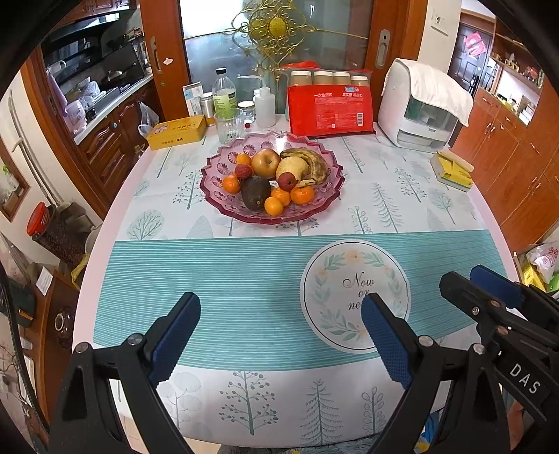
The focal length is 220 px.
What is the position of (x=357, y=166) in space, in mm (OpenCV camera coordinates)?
(206, -184, 514)

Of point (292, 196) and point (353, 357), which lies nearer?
point (353, 357)

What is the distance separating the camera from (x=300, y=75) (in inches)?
17.63

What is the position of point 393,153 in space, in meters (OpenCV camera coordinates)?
(0.357, -0.260, 0.562)

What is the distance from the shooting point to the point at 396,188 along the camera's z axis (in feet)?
1.556

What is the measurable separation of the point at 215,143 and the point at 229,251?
0.365 m

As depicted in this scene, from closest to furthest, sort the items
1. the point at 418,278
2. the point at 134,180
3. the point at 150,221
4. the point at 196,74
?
the point at 418,278 → the point at 150,221 → the point at 134,180 → the point at 196,74

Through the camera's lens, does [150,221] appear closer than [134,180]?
Yes

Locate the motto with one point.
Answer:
(362, 291)

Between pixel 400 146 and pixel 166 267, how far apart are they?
0.737 meters

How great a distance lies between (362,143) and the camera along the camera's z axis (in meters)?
0.578

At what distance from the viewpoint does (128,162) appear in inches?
51.68

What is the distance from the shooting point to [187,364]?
26.6 cm

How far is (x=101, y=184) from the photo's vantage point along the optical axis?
1.023 meters

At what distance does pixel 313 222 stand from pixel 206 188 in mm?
212

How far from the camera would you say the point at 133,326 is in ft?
0.953

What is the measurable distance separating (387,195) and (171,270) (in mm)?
494

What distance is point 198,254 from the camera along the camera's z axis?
0.371 m
